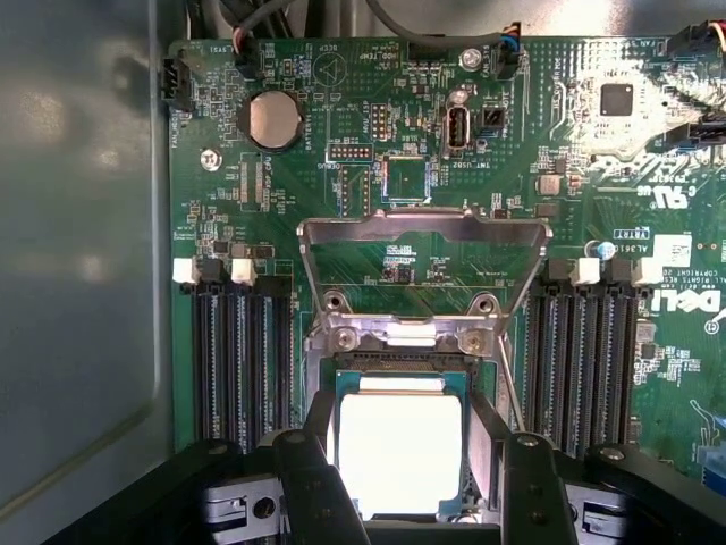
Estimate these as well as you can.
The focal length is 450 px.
How far off is the spot at [583, 472] from whoever took this picture, in mm? Digits only.
100
Find which of the spot at [108, 360] and the spot at [559, 17] lies farther from the camera.
spot at [559, 17]
Does the spot at [605, 408] fall at a range of less than 200 mm from the camera? True or false?
true
Compute the depth of the spot at [165, 223] in camera coordinates. [mm] Digits only.
166
does the spot at [559, 275] exceed 300 mm in distance from the camera
True or false?
false
Please tell me the depth of the spot at [512, 279] as seen from the camera. [mm] Digits only.
162
How far off is the spot at [512, 279] from the spot at [559, 275], in mm? Digits only.
21
